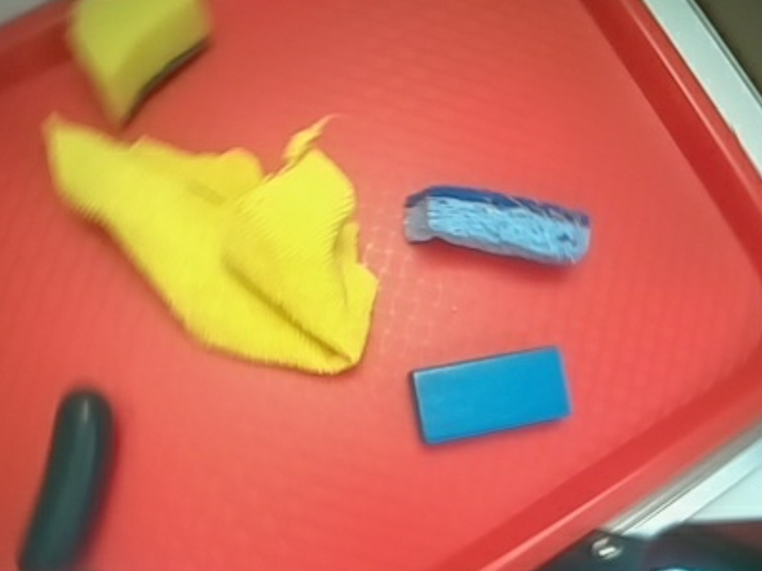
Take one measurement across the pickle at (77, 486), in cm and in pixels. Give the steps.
Physical span: about 2.2 cm
Edge pixels: (43, 478), (104, 494)
Span in pixels = sqrt((104 - 43)^2 + (494 - 478)^2) = 63 px
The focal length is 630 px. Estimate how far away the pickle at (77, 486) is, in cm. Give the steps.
Depth = focal length * physical span / span in pixels = 630 * 2.2 / 63 = 22.0 cm
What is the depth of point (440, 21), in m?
0.291
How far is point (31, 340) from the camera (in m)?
0.253
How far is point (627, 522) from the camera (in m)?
0.255
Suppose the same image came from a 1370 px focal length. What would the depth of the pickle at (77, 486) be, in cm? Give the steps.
Depth = focal length * physical span / span in pixels = 1370 * 2.2 / 63 = 47.8 cm
